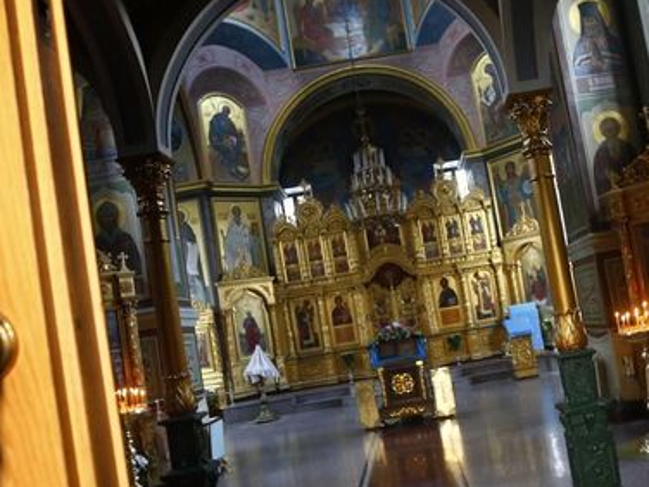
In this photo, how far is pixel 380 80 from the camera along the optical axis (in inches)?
900

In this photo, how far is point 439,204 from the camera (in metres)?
22.5

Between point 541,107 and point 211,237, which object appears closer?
point 541,107

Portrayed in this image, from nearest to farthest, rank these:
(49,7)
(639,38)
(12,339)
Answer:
1. (12,339)
2. (49,7)
3. (639,38)

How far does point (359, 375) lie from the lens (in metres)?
21.7

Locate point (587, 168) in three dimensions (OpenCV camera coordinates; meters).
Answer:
(3.63, -1.04, 9.78)

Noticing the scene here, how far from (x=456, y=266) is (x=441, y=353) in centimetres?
270

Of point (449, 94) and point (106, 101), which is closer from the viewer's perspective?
point (106, 101)

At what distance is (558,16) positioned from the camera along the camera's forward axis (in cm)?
1014

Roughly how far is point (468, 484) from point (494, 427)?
352 centimetres

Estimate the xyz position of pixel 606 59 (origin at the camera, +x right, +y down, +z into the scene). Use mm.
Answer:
(3967, -2591, 9988)

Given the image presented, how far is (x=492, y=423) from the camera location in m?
11.3

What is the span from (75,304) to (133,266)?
11677mm

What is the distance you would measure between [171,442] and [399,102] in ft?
70.1

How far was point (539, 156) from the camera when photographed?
591 cm

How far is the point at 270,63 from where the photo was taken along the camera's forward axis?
22.4 meters

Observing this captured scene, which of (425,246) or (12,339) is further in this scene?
(425,246)

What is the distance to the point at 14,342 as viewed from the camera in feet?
2.84

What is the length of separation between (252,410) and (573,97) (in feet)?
40.1

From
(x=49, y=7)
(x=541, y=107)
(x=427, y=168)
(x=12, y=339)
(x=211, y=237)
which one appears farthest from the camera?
(x=427, y=168)

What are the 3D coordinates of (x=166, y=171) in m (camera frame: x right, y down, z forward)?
(-1.36, -0.62, 6.64)

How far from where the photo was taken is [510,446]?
9.26 metres

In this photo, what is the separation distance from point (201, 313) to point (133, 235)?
283 inches
